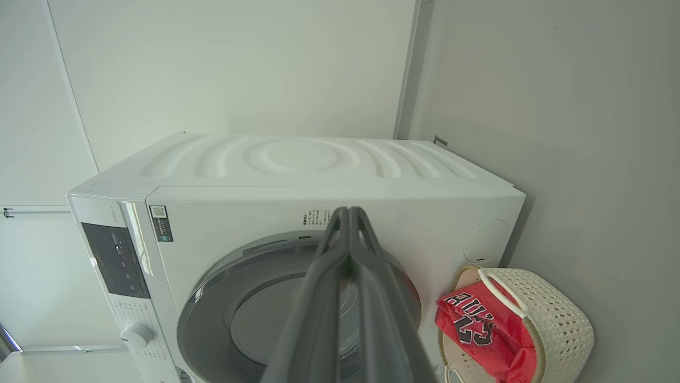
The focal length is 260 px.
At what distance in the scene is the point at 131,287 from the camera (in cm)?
31.6

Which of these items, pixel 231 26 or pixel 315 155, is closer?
pixel 315 155

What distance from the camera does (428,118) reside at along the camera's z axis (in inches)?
25.05

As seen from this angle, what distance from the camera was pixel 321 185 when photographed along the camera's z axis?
12.72 inches

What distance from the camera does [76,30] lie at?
498mm

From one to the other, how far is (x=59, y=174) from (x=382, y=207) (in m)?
0.79

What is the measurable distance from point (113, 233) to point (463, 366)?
1.836ft

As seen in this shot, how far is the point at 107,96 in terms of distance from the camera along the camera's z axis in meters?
0.56

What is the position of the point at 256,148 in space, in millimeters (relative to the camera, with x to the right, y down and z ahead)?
(-135, -70, 434)

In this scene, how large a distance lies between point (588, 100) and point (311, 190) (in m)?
0.34

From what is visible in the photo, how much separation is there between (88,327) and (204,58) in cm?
93.0

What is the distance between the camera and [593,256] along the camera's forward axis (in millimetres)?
295

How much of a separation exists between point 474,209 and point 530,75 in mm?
214

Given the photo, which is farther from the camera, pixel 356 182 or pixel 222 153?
pixel 222 153

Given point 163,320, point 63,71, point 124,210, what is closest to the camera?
point 124,210

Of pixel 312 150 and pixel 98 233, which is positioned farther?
pixel 312 150

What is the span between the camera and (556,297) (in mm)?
324

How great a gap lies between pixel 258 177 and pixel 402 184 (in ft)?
0.61

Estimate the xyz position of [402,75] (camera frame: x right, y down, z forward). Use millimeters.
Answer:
(168, -299, 679)

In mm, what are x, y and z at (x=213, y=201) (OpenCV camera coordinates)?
(-133, 12, 278)

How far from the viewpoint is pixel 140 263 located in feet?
0.98

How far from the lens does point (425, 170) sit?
40.4 centimetres

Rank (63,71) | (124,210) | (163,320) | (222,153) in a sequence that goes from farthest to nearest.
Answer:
1. (63,71)
2. (222,153)
3. (163,320)
4. (124,210)
